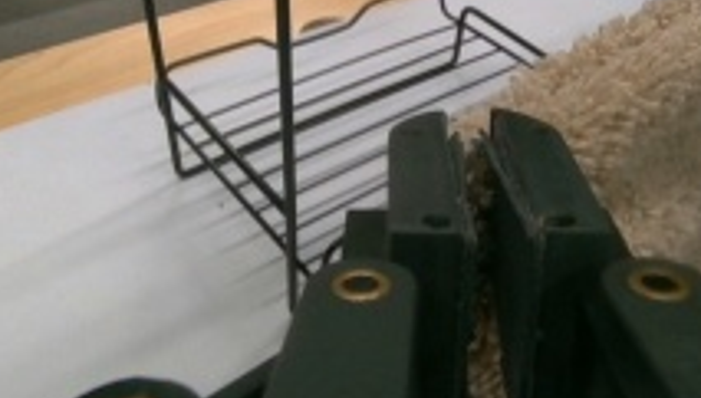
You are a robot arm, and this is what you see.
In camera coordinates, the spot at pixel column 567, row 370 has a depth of 7.7 cm.
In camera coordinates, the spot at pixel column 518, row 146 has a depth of 9.5 cm.
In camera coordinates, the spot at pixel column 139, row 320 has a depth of 31.2 cm.
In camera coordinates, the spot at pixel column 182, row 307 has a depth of 31.7 cm.
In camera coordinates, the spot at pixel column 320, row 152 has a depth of 39.5 cm.
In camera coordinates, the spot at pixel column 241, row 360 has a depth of 30.1 cm.
